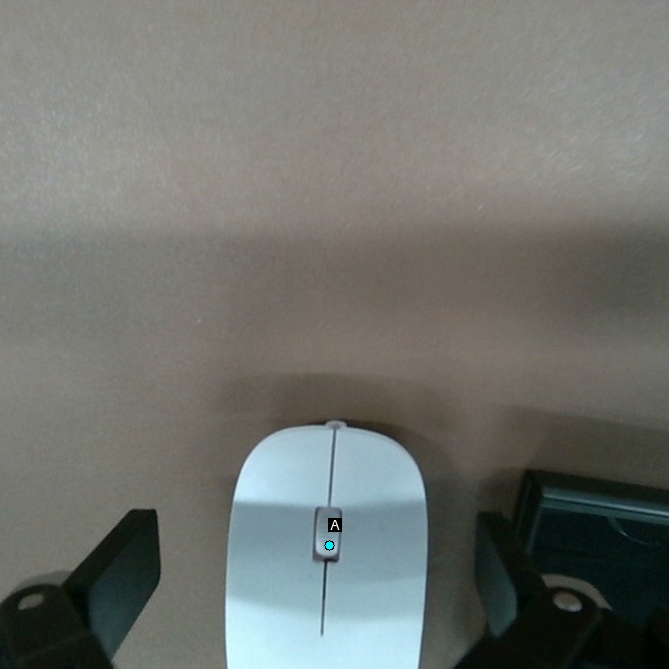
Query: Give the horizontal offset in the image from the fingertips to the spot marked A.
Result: right by 0.4 centimetres
